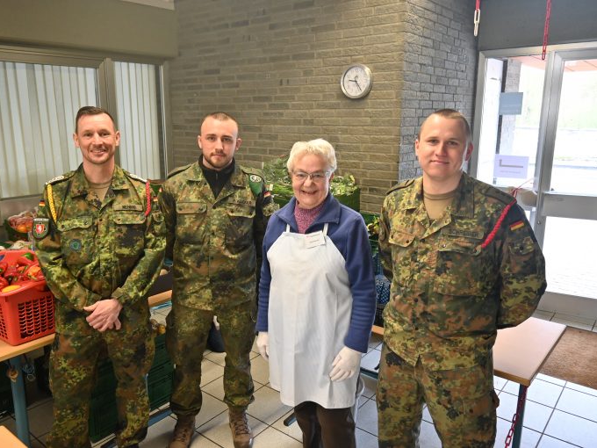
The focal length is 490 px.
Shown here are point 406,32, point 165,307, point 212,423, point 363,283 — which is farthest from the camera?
point 165,307

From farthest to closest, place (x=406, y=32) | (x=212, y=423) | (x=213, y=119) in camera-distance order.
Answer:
1. (x=406, y=32)
2. (x=212, y=423)
3. (x=213, y=119)

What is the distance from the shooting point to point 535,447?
2.88m

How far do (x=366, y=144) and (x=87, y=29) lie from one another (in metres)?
2.78

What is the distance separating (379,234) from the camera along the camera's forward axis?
226 centimetres

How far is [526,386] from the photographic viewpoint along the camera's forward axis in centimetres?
219

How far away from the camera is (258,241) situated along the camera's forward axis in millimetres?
2723

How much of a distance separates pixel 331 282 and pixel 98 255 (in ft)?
3.58

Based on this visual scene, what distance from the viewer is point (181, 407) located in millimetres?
2692

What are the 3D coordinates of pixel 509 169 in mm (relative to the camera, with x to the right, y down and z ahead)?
(2070, -531, 4922)

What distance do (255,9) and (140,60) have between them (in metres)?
1.40

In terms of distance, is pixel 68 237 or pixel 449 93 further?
pixel 449 93

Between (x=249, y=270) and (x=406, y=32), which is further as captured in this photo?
(x=406, y=32)

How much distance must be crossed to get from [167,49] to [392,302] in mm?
4345

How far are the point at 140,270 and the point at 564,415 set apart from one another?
2.80m

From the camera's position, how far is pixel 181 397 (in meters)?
2.66

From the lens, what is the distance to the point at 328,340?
82.6 inches

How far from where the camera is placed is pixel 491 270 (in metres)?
1.89

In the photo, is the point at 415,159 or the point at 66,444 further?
the point at 415,159

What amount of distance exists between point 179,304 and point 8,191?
273 cm

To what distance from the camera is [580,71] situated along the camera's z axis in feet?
14.7

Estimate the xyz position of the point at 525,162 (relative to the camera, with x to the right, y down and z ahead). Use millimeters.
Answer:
(2174, -594, 4817)

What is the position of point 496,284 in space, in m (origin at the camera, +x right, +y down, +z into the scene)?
(0.76, 0.23, 1.93)
